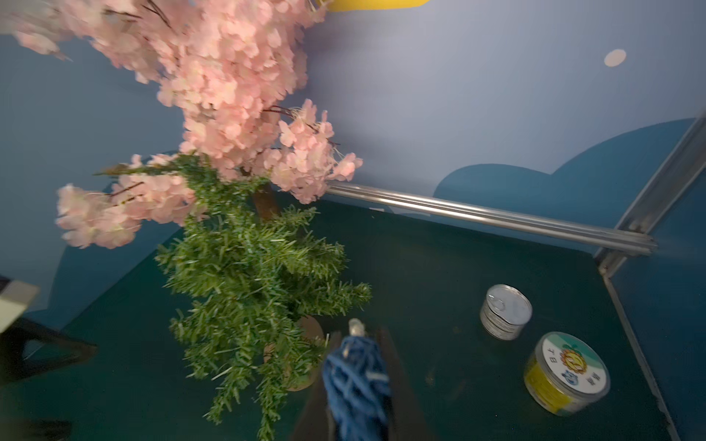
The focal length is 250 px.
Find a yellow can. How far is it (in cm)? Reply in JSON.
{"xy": [567, 380], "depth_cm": 35.0}
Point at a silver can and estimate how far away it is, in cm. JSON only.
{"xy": [506, 311], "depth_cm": 46.0}
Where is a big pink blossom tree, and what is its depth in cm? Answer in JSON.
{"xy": [221, 54], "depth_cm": 34.5}
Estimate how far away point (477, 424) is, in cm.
39.4
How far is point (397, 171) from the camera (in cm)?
68.4
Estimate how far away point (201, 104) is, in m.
0.409
